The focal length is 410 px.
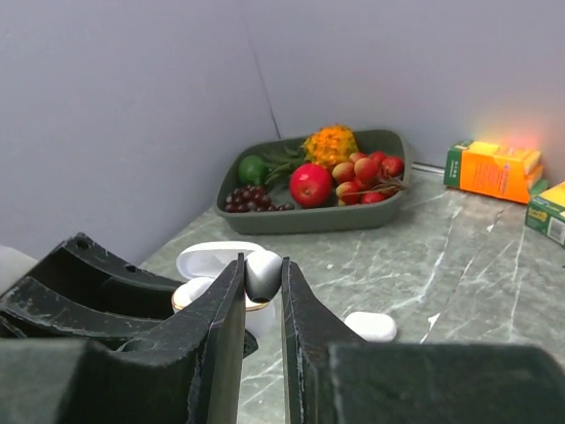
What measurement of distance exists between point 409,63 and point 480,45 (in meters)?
0.120

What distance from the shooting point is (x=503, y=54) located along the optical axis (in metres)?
0.606

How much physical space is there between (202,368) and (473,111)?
73.7 centimetres

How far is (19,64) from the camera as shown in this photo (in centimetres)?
57.3

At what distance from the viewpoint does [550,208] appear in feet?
1.847

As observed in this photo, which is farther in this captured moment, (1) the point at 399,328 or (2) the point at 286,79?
(2) the point at 286,79

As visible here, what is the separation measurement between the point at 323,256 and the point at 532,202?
31.6 cm

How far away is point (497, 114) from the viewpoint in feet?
2.193

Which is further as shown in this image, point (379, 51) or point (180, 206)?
point (180, 206)

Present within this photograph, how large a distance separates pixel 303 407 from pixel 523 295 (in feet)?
1.860

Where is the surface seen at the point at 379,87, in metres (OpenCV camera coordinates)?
(0.183, -0.234, 0.771)

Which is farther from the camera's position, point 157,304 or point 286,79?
point 286,79

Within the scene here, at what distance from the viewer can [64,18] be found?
0.601 m

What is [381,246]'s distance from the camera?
0.650 meters

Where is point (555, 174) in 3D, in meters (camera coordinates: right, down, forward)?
(0.449, -0.062, 0.666)

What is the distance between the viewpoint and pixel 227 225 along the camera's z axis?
0.790 metres

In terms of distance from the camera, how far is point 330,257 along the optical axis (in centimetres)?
65.5
